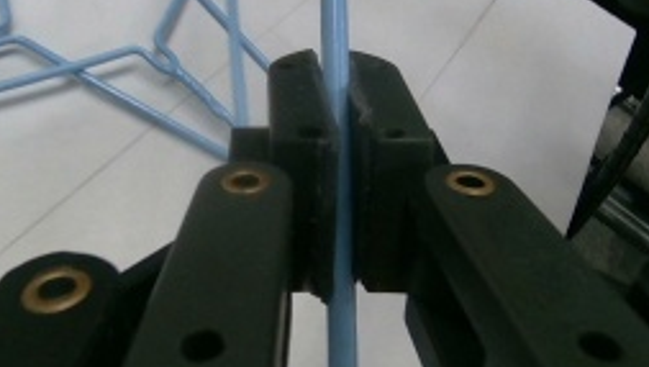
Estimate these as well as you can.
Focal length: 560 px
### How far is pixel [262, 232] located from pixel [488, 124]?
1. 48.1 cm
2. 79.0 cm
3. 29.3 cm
3

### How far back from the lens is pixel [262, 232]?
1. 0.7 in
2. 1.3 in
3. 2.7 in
3

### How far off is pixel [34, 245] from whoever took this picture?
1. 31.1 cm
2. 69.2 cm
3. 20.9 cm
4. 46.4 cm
3

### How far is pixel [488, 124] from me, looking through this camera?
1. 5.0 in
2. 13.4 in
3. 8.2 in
2

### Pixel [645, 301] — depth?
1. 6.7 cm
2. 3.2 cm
1

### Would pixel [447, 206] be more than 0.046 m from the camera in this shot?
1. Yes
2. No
1

